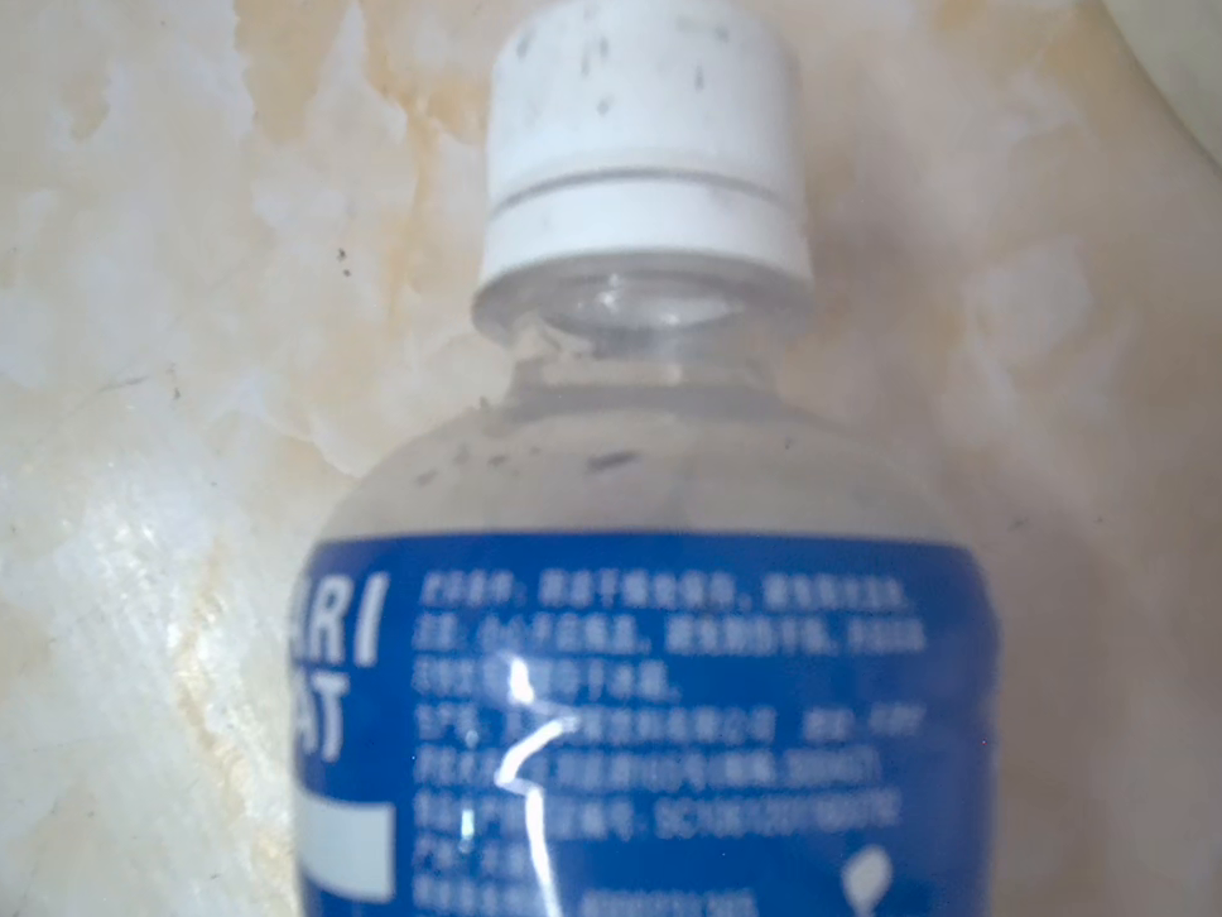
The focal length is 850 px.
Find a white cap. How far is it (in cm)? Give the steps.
Pixel: (643, 99)
Edges: (488, 139), (797, 131)
Size in the image = √((797 − 488)² + (139 − 131)²) = 309 px
Physical size ≈ 2.7 cm
Distance from the camera = focal length × physical size / size in the image = 850 × 2.7 / 309 = 7.4 cm
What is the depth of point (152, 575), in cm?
12.0
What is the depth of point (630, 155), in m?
0.068
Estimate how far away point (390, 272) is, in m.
0.121
